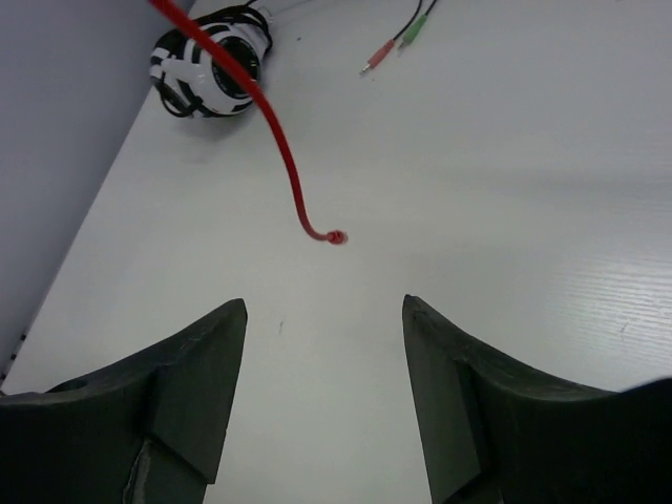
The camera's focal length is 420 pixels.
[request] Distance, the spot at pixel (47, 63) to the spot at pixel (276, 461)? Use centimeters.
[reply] 65.8 centimeters.
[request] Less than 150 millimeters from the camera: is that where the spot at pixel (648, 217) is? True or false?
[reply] False.
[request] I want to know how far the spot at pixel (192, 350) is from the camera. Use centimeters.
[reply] 9.8 centimeters.
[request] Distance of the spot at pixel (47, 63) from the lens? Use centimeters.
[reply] 61.1 centimeters.
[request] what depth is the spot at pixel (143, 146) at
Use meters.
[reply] 0.605 meters.
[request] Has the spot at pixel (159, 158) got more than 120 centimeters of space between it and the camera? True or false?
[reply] False.
